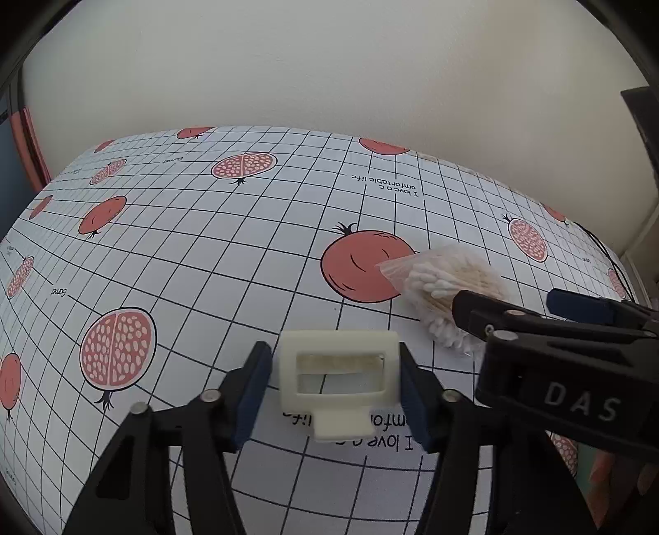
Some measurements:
> Checking: how far is the surface at (165, 145) from my camera right now, in millimeters? Digits only.
284
> From the camera, how far is the table @ (206, 268), in millimeters? Digits only.
157
> How far back from the surface at (526, 385) is the cream clip @ (338, 379) along the optical axis, in millimeters? Digits only.
68
> Depth estimate for the surface at (254, 398), please. Answer in millimeters. Digits only.
85
> The surface at (539, 286) — depth, in millimeters? Digits only.
173
> Give the depth of the surface at (355, 255) relative to the camera. Answer in millimeters. Digits only.
173
> what is distance of the surface at (454, 174) to the camera
Answer in millimeters. Digits only.
268
> Range to the surface at (308, 205), in millimeters? Digits only.
201
